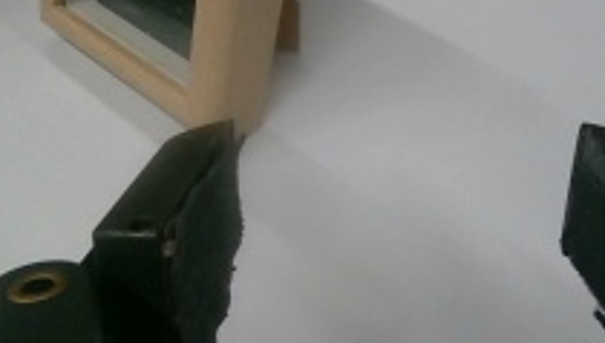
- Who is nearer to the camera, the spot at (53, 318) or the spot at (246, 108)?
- The spot at (53, 318)
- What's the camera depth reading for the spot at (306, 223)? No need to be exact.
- 23 cm
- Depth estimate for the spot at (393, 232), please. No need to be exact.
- 23 cm
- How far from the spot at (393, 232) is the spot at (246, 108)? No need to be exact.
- 8 cm
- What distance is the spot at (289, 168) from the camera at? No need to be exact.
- 25 cm
